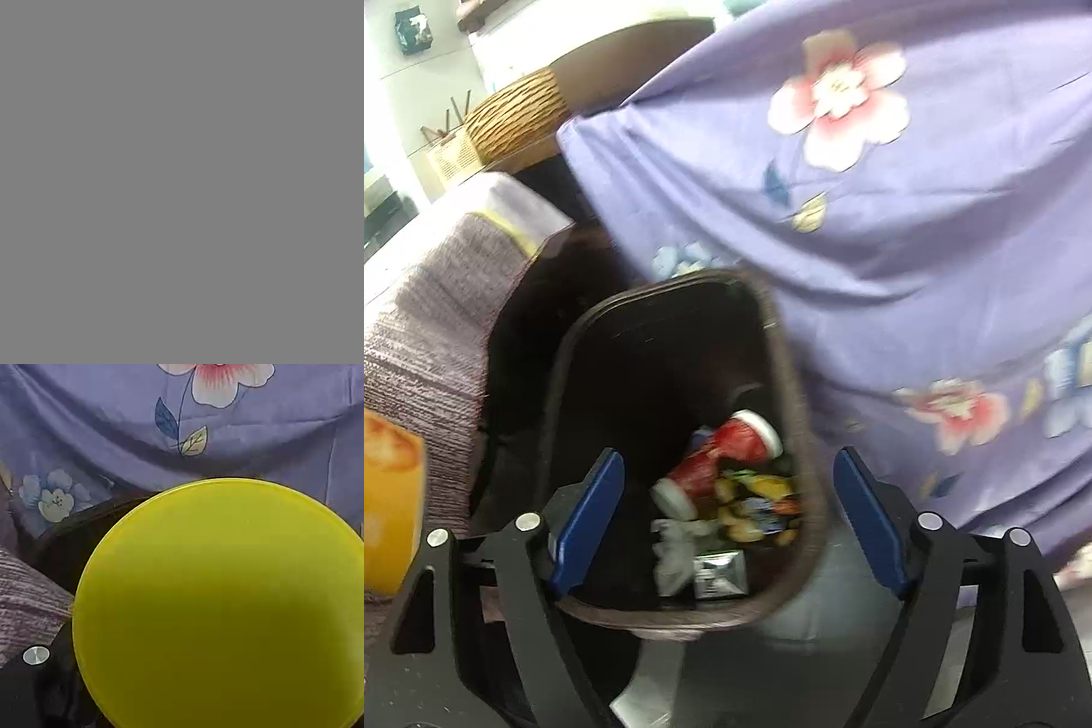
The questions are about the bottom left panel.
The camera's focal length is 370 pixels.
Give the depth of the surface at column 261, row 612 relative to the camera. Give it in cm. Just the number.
8.1
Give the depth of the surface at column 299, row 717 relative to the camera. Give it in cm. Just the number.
7.5
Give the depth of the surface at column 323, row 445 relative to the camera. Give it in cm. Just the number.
47.2
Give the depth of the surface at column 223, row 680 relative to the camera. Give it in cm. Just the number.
7.9
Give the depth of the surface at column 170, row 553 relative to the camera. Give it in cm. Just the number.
8.6
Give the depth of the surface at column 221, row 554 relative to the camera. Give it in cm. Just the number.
8.5
